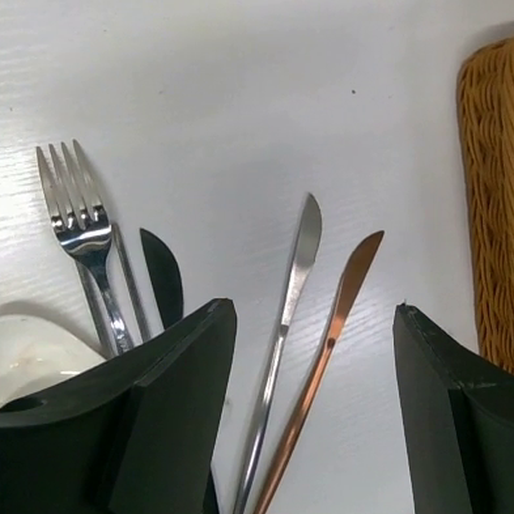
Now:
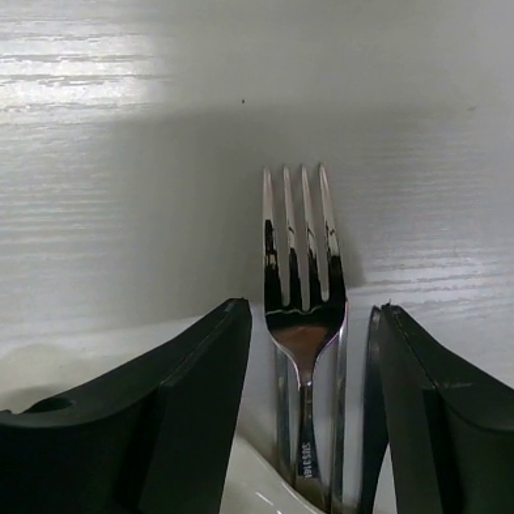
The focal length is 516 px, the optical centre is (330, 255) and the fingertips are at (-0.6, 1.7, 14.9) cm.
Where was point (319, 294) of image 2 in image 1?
[91, 220]
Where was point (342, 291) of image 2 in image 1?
[106, 215]
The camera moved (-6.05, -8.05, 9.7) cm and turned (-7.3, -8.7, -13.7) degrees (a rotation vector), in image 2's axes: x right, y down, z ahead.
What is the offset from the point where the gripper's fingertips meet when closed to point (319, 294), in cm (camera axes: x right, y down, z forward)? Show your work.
Match in image 1: (91, 220)
Lens distortion: small
Without the rotation = (91, 220) rotated by (7.3, 8.7, 13.7) degrees = (198, 112)
Disparity in y = 112 - 294 = -182 px
Pixels from centre = 112 - 255 = -143 px
Depth = (focal length * move down - pixels from centre * move ahead) / disparity = (516 * (-8.05) - (-143) * 9.7) / (-182) = (-4153.8 - (-1387.1)) / (-182) = -2766.7 / (-182) = 15.2 cm
Right of the camera = (x - centre x) * depth / focal length = (319 - 330) * 15.2 / 516 = -0.3 cm
Down from the camera = (y - centre y) * depth / focal length = (294 - 255) * 15.2 / 516 = 1.1 cm
Offset = (right, down, depth) - fingertips = (-0.3, 1.1, 15.2) - (-0.6, 1.7, 14.9) = (0.3, -0.6, 0.3) cm
Between the fingers? maybe
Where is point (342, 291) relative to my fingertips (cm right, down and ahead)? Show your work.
Match in image 1: (106, 215)
Lens distortion: small
Without the rotation = (106, 215) rotated by (7.3, 8.7, 13.7) degrees = (212, 110)
Disparity in y = 110 - 291 = -181 px
Pixels from centre = 110 - 255 = -145 px
Depth = (focal length * move down - pixels from centre * move ahead) / disparity = (516 * (-8.05) - (-145) * 9.7) / (-181) = (-4153.8 - (-1406.5)) / (-181) = -2747.3 / (-181) = 15.2 cm
Right of the camera = (x - centre x) * depth / focal length = (342 - 330) * 15.2 / 516 = 0.4 cm
Down from the camera = (y - centre y) * depth / focal length = (291 - 255) * 15.2 / 516 = 1.1 cm
Offset = (right, down, depth) - fingertips = (0.4, 1.1, 15.2) - (-0.6, 1.7, 14.9) = (1.0, -0.6, 0.3) cm
Between the fingers? maybe
